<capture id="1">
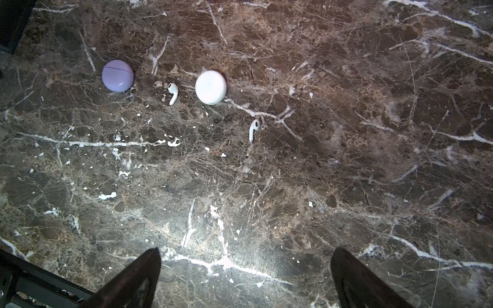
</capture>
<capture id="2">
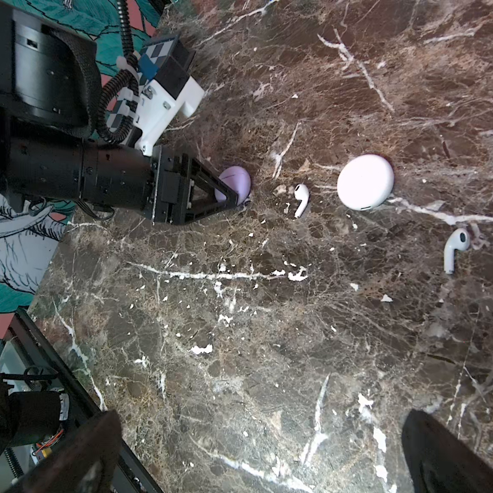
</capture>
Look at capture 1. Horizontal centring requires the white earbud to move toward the right.
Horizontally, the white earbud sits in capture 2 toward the right.
